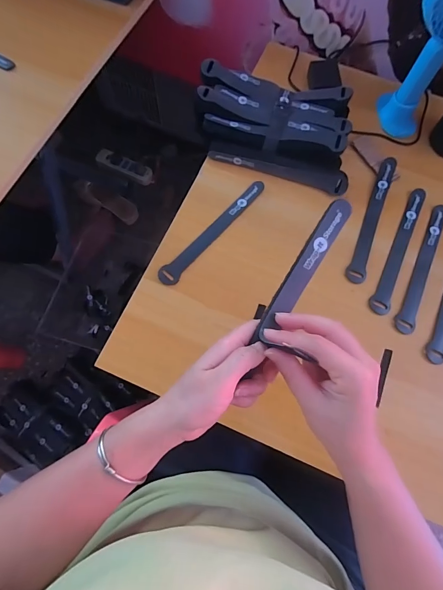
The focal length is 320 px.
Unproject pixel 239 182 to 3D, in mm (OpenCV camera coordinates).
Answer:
(26, -164, 473)

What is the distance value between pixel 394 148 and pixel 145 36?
28.03 inches

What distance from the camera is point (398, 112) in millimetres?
512

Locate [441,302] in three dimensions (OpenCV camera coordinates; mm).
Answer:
(288, 10, 423)

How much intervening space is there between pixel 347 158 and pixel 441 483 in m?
0.45

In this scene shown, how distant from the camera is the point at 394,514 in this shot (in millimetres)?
262

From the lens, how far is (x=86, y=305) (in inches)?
34.42

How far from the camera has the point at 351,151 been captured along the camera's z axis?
50.0 cm

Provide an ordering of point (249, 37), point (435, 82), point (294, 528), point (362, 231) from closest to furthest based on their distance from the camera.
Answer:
1. point (294, 528)
2. point (362, 231)
3. point (435, 82)
4. point (249, 37)

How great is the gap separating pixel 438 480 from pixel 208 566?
1.030 feet

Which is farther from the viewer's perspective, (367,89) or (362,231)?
(367,89)

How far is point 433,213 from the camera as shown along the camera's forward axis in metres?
0.47

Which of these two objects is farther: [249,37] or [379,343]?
[249,37]

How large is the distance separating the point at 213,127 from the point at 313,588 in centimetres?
51.8

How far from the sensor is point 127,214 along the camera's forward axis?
0.99 meters

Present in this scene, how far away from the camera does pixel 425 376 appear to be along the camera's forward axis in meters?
0.40

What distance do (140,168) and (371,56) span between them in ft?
2.37

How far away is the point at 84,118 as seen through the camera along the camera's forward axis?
42.37 inches

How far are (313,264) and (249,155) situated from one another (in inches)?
10.28

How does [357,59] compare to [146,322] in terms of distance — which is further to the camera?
[357,59]

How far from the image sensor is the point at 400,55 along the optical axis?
0.56 metres

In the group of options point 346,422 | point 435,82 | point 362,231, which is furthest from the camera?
point 435,82

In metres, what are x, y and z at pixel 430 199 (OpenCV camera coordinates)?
(0.307, -0.140, 0.475)
